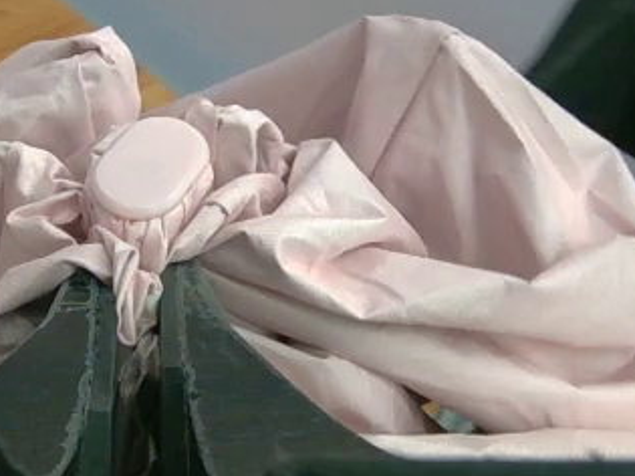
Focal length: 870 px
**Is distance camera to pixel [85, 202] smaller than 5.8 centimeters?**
No.

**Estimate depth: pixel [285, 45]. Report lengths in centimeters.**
87.5 centimeters.

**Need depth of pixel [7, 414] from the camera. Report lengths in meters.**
0.078 meters.

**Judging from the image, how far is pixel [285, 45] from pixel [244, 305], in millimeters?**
761 millimeters.

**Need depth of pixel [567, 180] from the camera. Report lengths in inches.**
7.1 inches.

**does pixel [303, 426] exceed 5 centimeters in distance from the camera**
Yes.

